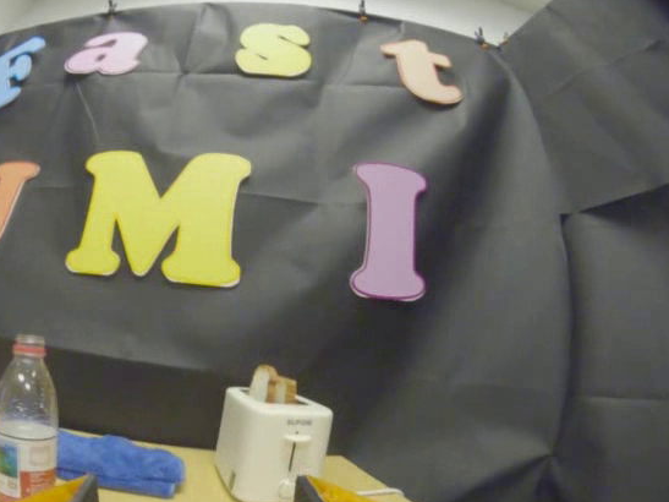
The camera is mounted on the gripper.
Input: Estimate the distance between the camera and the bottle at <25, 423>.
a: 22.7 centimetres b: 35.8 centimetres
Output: a
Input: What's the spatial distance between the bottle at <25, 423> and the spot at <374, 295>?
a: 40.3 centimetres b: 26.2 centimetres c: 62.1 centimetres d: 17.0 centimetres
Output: c
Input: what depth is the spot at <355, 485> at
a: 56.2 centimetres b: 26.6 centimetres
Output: a
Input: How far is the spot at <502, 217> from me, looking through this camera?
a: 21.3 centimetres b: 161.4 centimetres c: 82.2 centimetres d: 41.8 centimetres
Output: c
